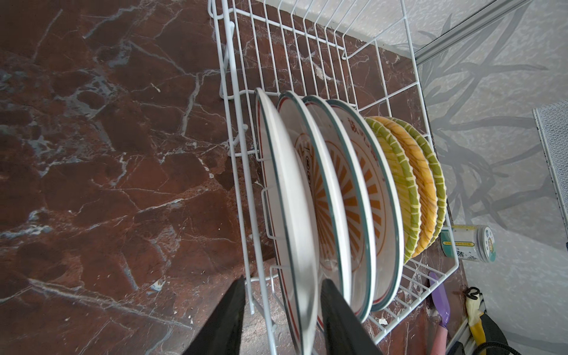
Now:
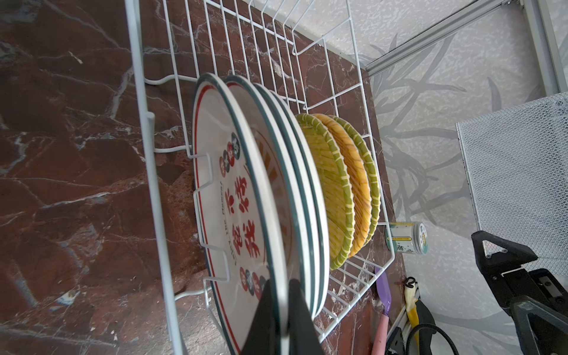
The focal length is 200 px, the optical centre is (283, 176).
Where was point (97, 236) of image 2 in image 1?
[176, 235]
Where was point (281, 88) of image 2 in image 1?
[323, 90]
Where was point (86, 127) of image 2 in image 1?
[165, 144]
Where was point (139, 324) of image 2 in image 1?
[208, 312]
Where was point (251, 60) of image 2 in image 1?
[293, 67]
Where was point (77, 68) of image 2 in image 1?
[157, 96]
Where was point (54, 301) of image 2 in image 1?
[148, 287]
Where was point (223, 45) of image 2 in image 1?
[268, 57]
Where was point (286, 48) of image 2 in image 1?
[328, 50]
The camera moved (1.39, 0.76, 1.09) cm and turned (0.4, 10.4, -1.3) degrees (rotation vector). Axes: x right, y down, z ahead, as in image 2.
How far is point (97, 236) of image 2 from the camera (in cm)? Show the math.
Same point in image 1: (176, 235)
Lens distortion: small
Corrected for the turn = (176, 235) rotated by (-0.4, -10.4, 1.3) degrees = (122, 241)
Disparity in x = 122 − 97 = 25 px
Pixels from centre = 122 − 283 = -161 px
Depth = (focal length × move right − pixels from centre × move ahead) ÷ disparity = (200 × 1.39 − (-161) × 1.09) ÷ 25 = (278 − (-175.49)) ÷ 25 = 453.49 ÷ 25 = 18.1 cm
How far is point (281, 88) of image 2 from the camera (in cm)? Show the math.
Same point in image 1: (323, 90)
Lens distortion: small
Corrected for the turn = (323, 90) rotated by (-0.4, -10.4, 1.3) degrees = (288, 94)
Disparity in x = 288 − 281 = 7 px, too small to triangulate
Depth ≈ 37.8 cm
